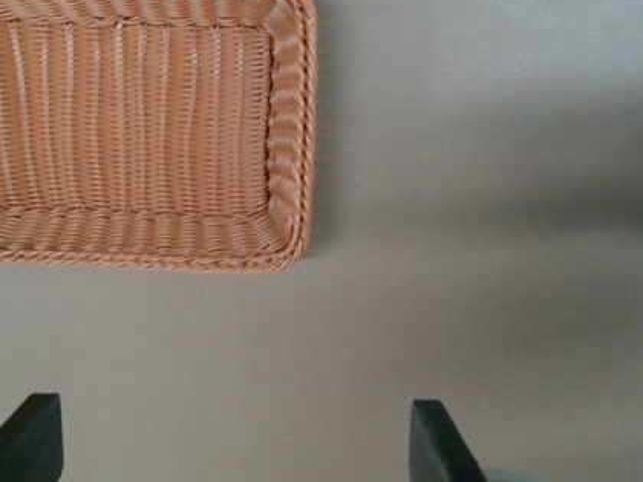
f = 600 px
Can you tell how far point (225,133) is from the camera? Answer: 53.8 cm
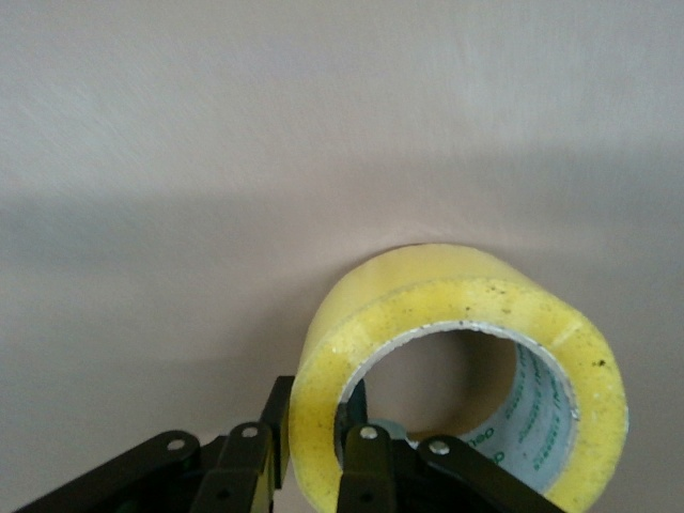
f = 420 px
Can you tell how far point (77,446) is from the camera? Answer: 18.9 cm
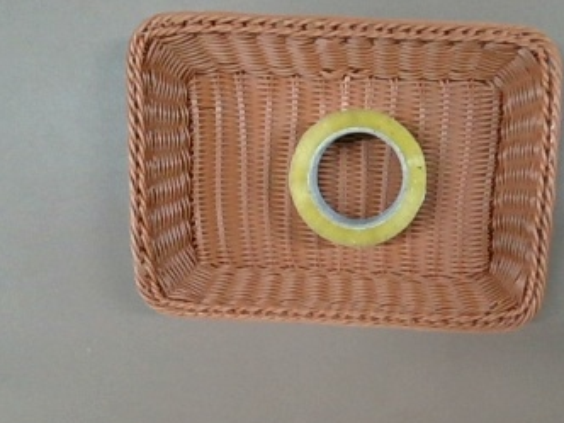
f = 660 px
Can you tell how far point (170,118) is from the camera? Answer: 59.7 cm
